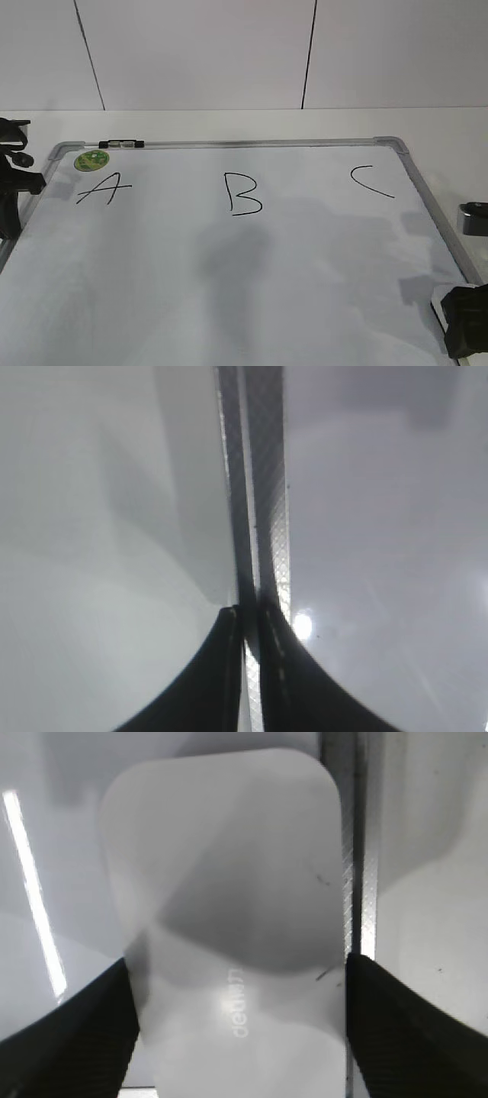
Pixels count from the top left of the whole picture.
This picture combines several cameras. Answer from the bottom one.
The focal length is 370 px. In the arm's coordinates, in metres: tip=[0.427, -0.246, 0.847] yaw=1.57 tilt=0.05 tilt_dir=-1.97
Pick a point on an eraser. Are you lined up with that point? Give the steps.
Eraser: at (228, 923)
Spot straight below the gripper: (242, 979)
Offset right in the picture ≈ -0.004 m
Offset up in the picture ≈ 0.026 m
Picture right, in the arm's axes = (cos(yaw), sin(yaw)) = (cos(1.57), sin(1.57)) = (0.001, 1.000)
Picture up, in the arm's axes = (-sin(yaw), cos(yaw)) = (-1.000, 0.001)
Move = offset right × picture right + offset up × picture up = -0.004 × (0.001, 1.000) + 0.026 × (-1.000, 0.001) = (-0.026, -0.004) m
Goal = tip + move = (0.427, -0.246) + (-0.026, -0.004) = (0.401, -0.250) m
Length of the move = √((-0.026)² + (-0.004)²) = 0.026 m
Lined up (within 0.02 m)? 0.026 ≥ 0.02, so no
